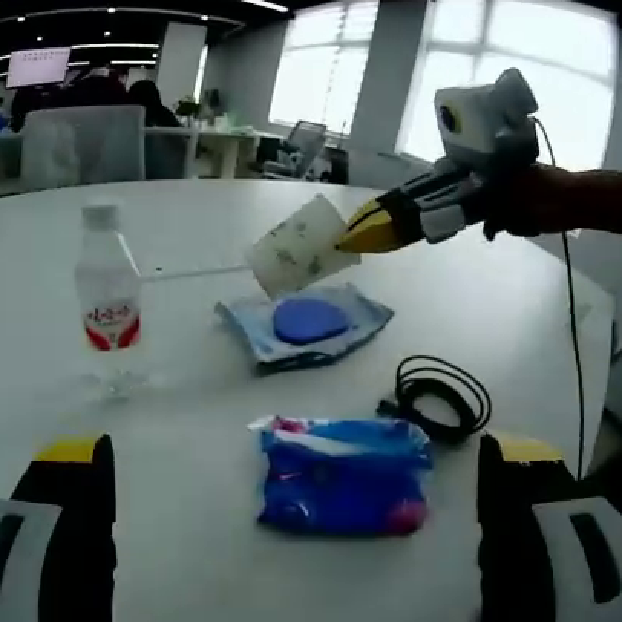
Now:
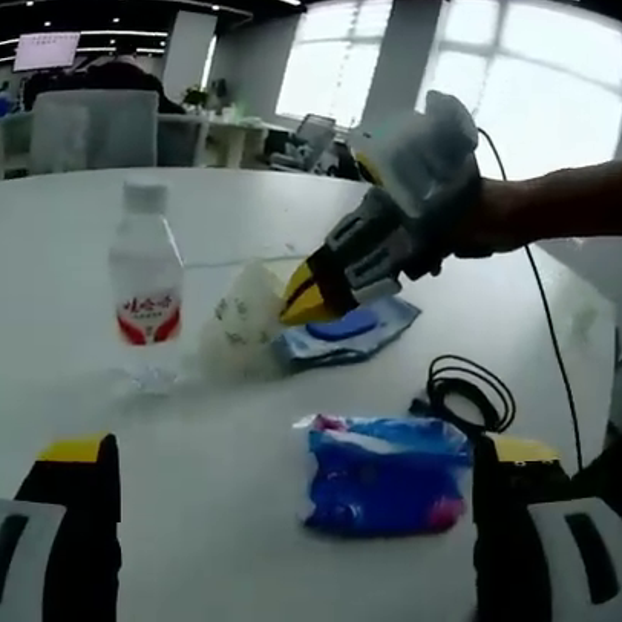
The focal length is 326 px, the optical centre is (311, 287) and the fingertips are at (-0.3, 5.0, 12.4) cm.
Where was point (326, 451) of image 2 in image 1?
[276, 452]
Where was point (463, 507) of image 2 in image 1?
[430, 509]
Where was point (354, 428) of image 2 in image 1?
[314, 429]
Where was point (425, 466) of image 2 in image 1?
[384, 468]
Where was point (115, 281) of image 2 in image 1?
[80, 293]
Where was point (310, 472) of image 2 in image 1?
[262, 472]
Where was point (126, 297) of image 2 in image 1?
[89, 308]
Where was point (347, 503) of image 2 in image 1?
[297, 502]
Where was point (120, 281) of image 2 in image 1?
[83, 293]
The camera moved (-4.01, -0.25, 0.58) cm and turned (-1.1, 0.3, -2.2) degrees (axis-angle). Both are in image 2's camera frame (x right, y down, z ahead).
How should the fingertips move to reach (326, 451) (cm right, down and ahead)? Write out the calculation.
Match in image 1: (276, 452)
Lens distortion: too large to triangulate
Depth by eye ≈ 20.6 cm
Right of the camera ≈ 1.0 cm
Down from the camera ≈ 11.4 cm
From the fingertips = (right, down, depth) − fingertips = (1.0, 11.4, 20.6) − (-0.3, 5.0, 12.4) = (1.3, 6.4, 8.2) cm
Between the fingers? no
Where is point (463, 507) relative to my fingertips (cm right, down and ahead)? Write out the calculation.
Match in image 1: (430, 509)
Lens distortion: too large to triangulate
Depth by eye ≈ 19.8 cm
Right of the camera ≈ 12.3 cm
Down from the camera ≈ 17.8 cm
From the fingertips = (right, down, depth) − fingertips = (12.3, 17.8, 19.8) − (-0.3, 5.0, 12.4) = (12.6, 12.8, 7.4) cm
Between the fingers? no
